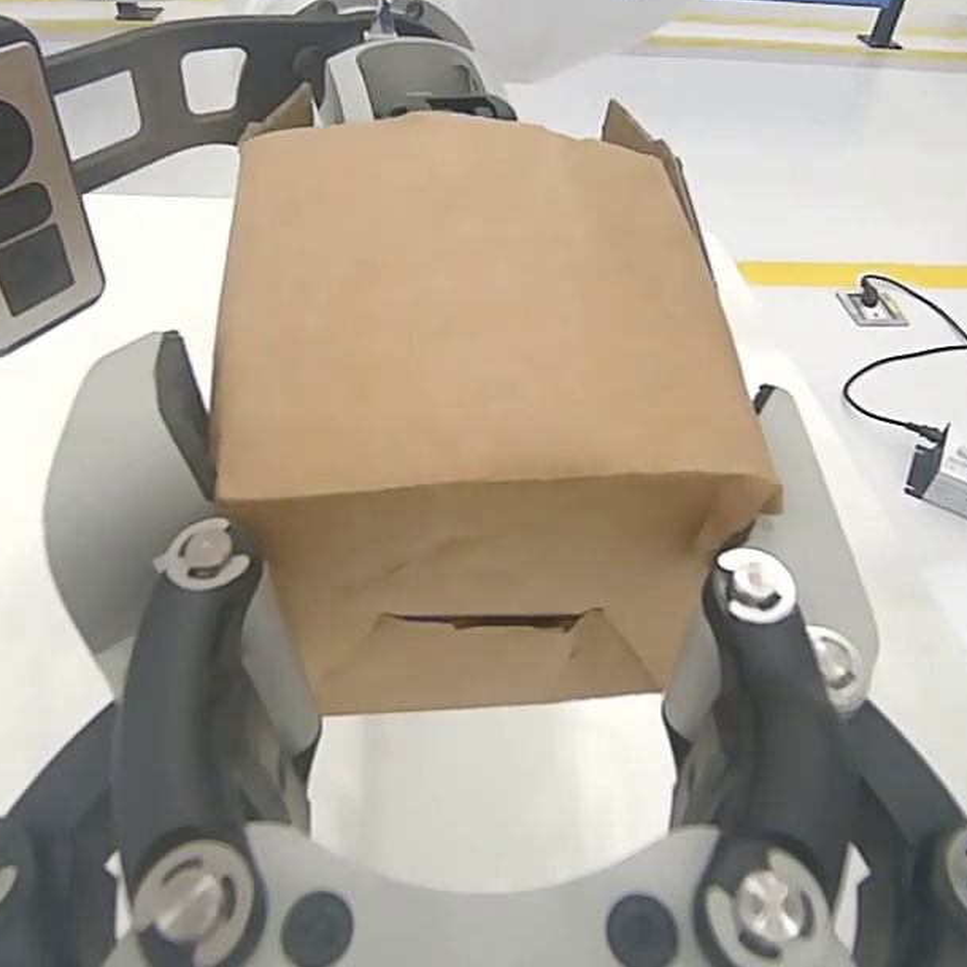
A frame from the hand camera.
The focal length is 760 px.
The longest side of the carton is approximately 4.2 inches.
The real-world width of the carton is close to 2.9 inches.
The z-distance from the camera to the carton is 4.7 inches.
